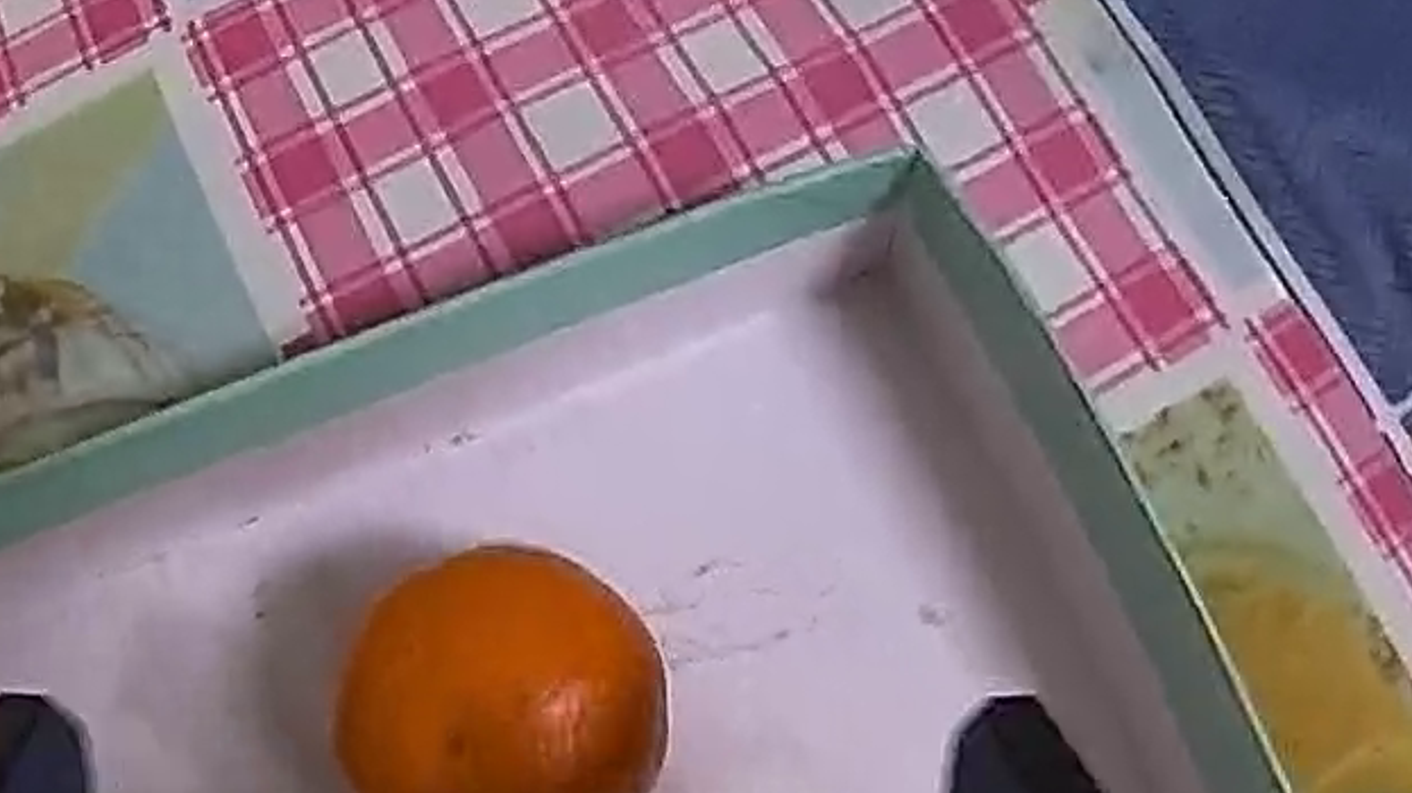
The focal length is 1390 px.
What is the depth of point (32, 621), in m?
0.191
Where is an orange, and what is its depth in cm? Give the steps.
Location: (495, 692)
Endpoints: (357, 639), (651, 786)
Apparent size = sqrt((651 - 357)^2 + (786 - 639)^2) = 329 px
Physical size: about 3.7 cm
Depth = focal length * physical size / apparent size = 1390 * 3.7 / 329 = 15.6 cm
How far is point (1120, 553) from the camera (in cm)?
15.8
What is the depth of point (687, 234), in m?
0.175
